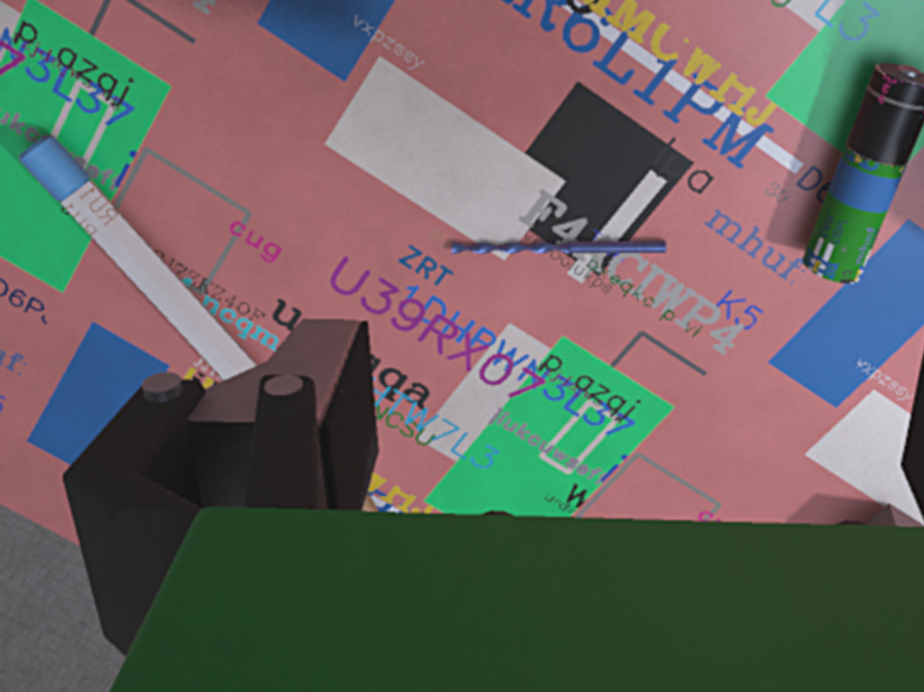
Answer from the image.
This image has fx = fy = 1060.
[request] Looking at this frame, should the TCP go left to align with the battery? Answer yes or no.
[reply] no
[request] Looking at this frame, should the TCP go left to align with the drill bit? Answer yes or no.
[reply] yes
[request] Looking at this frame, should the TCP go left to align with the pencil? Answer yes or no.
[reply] yes
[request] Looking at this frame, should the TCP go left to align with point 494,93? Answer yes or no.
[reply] yes
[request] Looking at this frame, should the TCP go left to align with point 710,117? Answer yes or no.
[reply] no
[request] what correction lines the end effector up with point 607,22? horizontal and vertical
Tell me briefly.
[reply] Approximately 0.4 centimeters to the left and 2.6 centimeters up.
